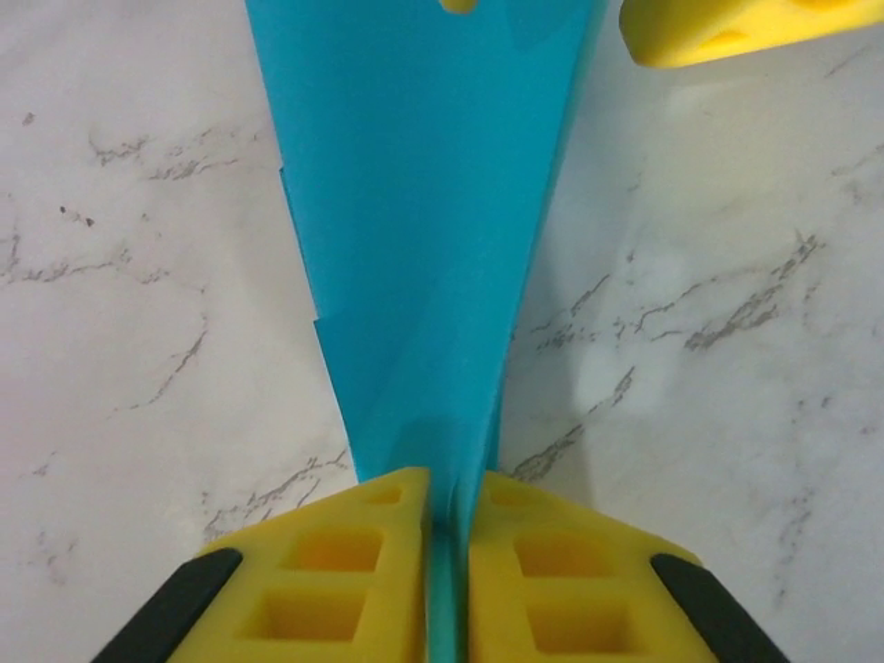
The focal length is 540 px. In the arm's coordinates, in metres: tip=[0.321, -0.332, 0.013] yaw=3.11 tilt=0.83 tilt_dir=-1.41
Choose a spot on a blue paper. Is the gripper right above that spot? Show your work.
Blue paper: at (419, 116)
Going straight down, the gripper lands at: (445, 497)
Gap right in the image ≈ -0.005 m
Gap up in the image ≈ 0.078 m
Image right, in the arm's axes = (cos(yaw), sin(yaw)) = (cos(3.11), sin(3.11)) = (-1.000, 0.032)
Image up, in the arm's axes = (-sin(yaw), cos(yaw)) = (-0.032, -1.000)
Move = gap right * image right + gap up * image up = -0.005 * (-1.000, 0.032) + 0.078 * (-0.032, -1.000) = (0.003, -0.078) m
Goal = tip + move = (0.321, -0.332) + (0.003, -0.078) = (0.324, -0.410) m
Length of the move = sqrt(0.003^2 + (-0.078)^2) = 0.078 m
Lined up (within 0.02 m)? 0.078 >= 0.02, so no
